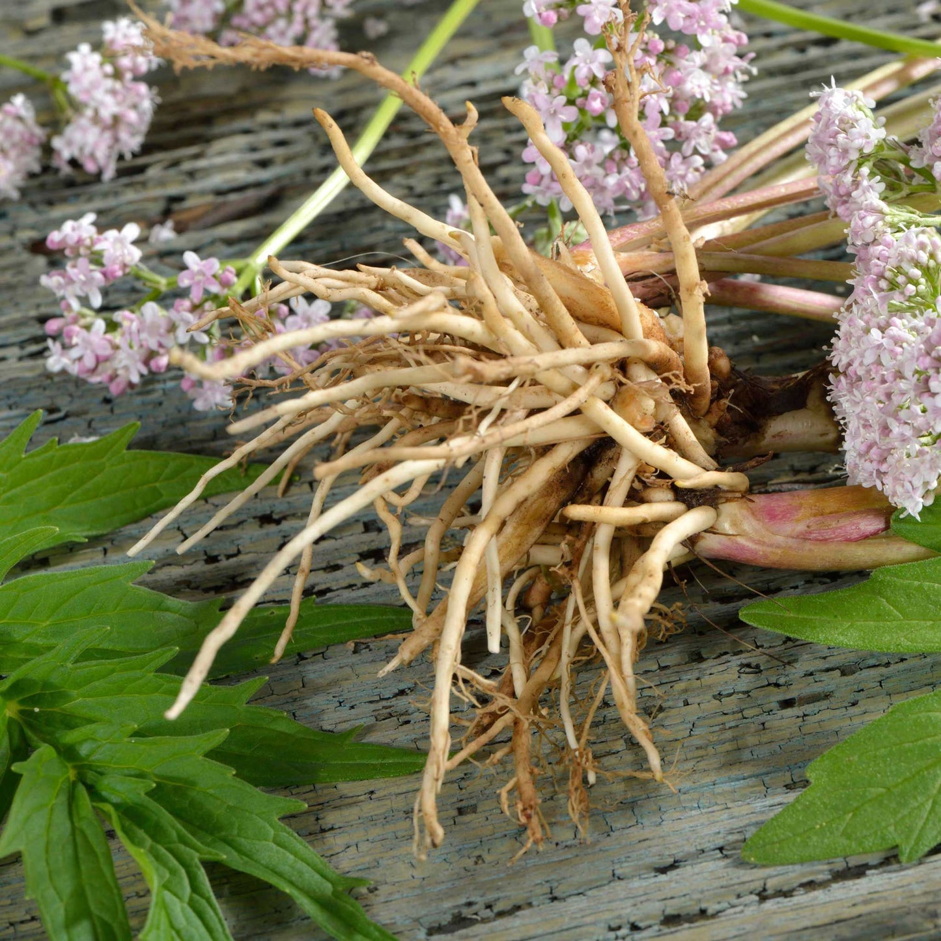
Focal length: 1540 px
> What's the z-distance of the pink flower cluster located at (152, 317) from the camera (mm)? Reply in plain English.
The camera is separated from the pink flower cluster located at (152, 317) by 196 millimeters.
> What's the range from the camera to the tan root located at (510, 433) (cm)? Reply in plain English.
Along the camera's viewing axis, the tan root located at (510, 433) is 15.2 centimeters out.
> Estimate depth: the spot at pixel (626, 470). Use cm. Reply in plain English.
The range from the camera to the spot at pixel (626, 470) is 16.1 centimeters.
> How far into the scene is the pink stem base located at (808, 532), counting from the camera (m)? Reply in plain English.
The range from the camera to the pink stem base located at (808, 532) is 0.165 meters.
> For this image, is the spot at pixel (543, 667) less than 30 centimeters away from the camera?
yes
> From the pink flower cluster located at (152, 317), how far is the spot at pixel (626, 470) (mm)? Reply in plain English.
Taking depth into account, the pink flower cluster located at (152, 317) and the spot at pixel (626, 470) are 70 millimeters apart.
